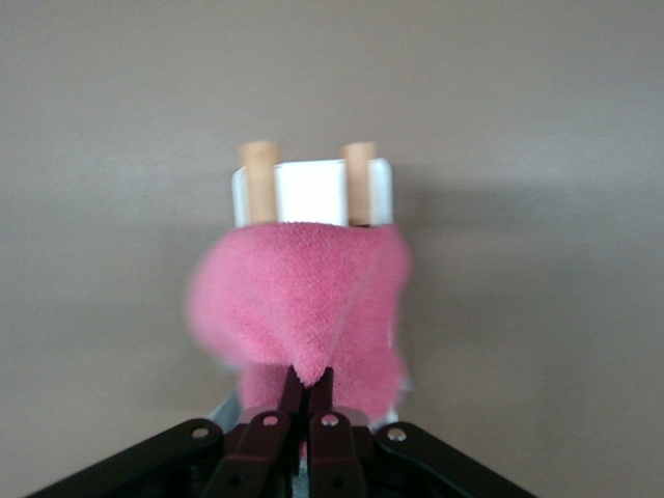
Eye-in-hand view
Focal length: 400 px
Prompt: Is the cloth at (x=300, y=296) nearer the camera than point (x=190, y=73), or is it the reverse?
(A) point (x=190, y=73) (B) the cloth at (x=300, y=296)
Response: (B) the cloth at (x=300, y=296)

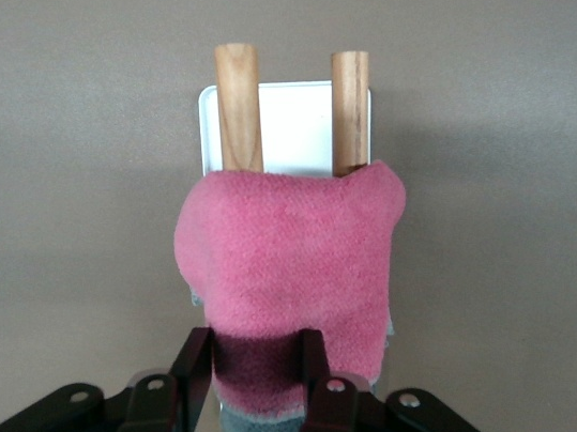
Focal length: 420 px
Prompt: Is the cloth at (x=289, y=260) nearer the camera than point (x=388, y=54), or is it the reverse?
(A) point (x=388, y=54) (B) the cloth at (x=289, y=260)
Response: (B) the cloth at (x=289, y=260)

